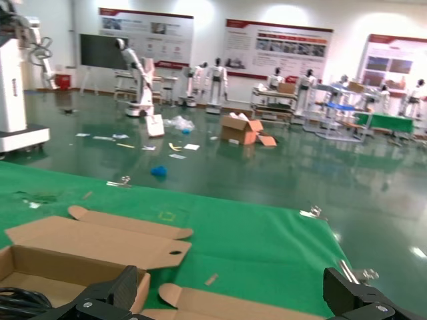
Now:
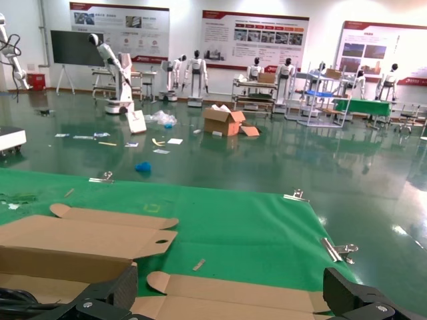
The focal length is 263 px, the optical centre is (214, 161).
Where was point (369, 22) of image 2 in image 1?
[395, 36]
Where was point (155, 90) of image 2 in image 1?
[174, 95]
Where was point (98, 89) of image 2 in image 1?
[120, 92]
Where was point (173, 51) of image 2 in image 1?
[195, 57]
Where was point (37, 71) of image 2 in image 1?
[64, 72]
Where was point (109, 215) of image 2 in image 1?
[124, 221]
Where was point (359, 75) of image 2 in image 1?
[382, 89]
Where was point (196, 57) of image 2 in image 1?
[217, 65]
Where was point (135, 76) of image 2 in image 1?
[156, 80]
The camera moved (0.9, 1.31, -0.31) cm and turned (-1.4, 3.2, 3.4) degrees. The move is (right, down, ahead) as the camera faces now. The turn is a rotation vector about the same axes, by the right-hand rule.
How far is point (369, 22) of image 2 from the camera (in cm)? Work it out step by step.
Match in image 1: (395, 36)
Lens distortion: small
Without the rotation = (395, 36) rotated by (1.4, -3.2, -3.4) degrees = (369, 23)
Shift in y = 23 - 22 = 1 px, too small to triangulate
Depth by eye ~ 563.0 cm
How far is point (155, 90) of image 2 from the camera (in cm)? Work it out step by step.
Match in image 1: (174, 95)
Lens distortion: small
Without the rotation = (174, 95) rotated by (1.4, -3.2, -3.4) degrees = (154, 90)
Shift in x = 154 - 155 = -1 px, too small to triangulate
Depth by eye ~ 653.2 cm
